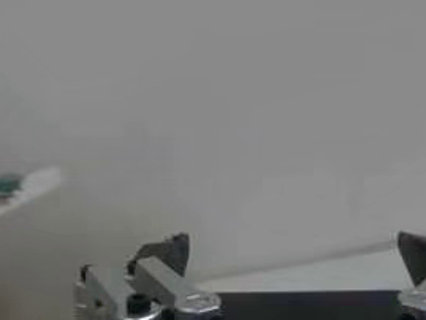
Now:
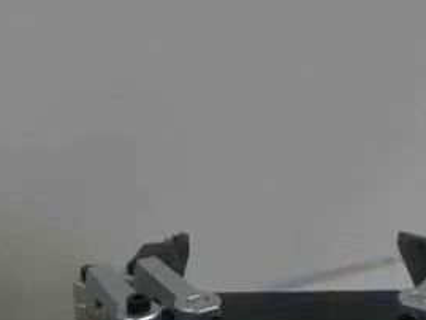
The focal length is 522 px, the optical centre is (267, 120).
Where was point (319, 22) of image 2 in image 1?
out of view
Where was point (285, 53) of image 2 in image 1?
[348, 25]
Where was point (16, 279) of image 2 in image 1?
[85, 236]
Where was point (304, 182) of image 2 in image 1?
[362, 154]
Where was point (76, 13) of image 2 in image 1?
out of view
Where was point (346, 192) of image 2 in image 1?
[403, 165]
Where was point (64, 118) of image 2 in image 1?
[132, 85]
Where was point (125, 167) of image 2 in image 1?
[189, 133]
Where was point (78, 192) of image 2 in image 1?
[144, 156]
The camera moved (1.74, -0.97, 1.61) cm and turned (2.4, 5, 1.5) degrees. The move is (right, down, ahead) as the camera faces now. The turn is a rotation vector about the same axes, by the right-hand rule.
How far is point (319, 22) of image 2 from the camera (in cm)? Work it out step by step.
Match in image 1: out of view, so can't triangulate
Depth ≈ 63.1 cm
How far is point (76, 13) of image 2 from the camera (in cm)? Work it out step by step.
Match in image 1: out of view, so can't triangulate
Depth ≈ 64.4 cm
